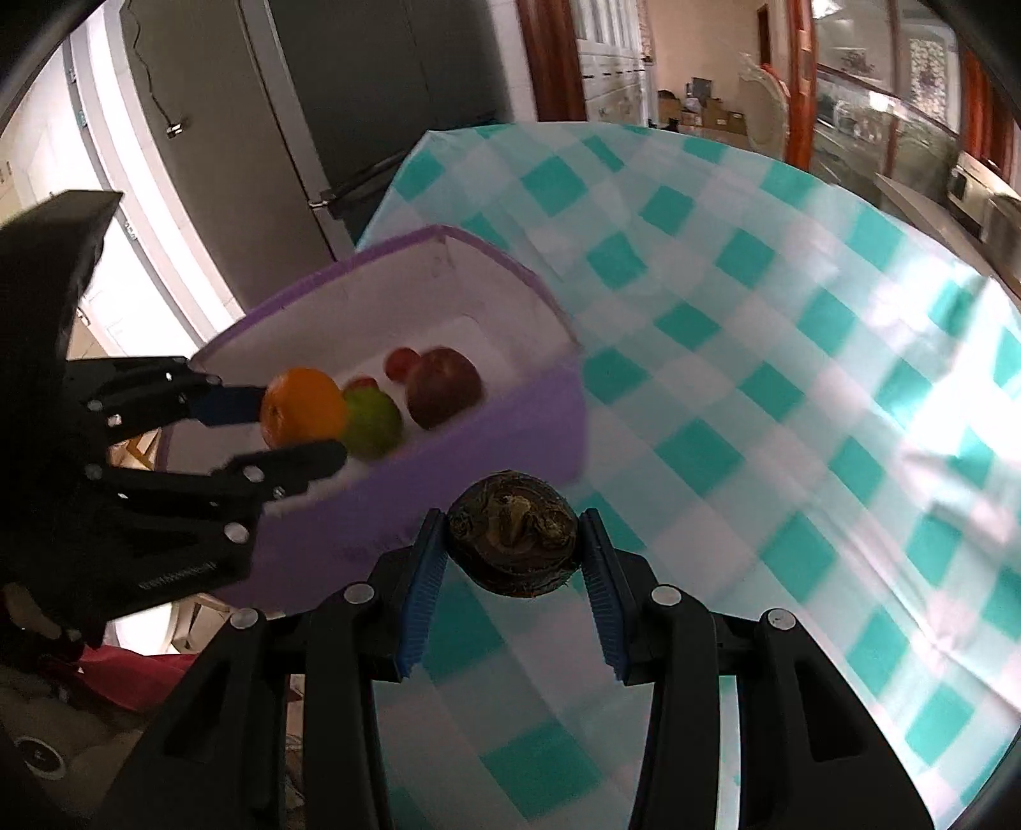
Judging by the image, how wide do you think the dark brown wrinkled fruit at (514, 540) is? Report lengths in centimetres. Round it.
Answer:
4 cm
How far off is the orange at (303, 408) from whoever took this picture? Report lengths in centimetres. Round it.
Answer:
14 cm
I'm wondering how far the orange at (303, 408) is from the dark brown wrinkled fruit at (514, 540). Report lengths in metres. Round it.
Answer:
0.10 m
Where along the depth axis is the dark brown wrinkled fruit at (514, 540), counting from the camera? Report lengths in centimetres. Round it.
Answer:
11 cm
